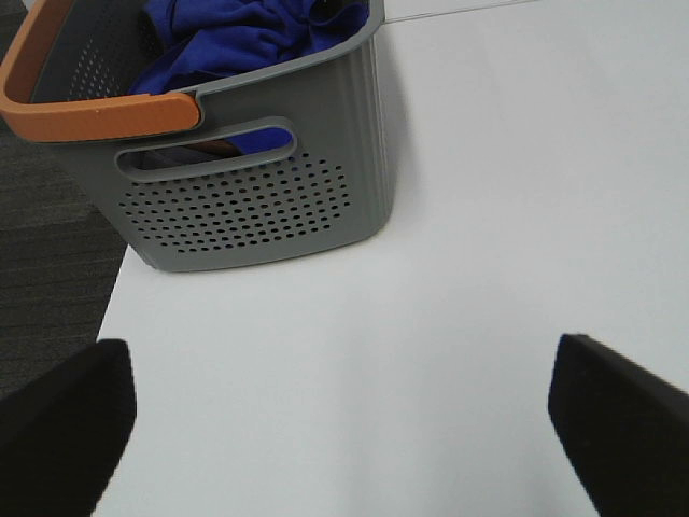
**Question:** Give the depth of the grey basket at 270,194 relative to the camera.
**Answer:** 39 centimetres

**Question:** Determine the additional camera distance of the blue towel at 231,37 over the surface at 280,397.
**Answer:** 16 centimetres

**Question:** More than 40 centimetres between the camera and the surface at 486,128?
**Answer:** yes

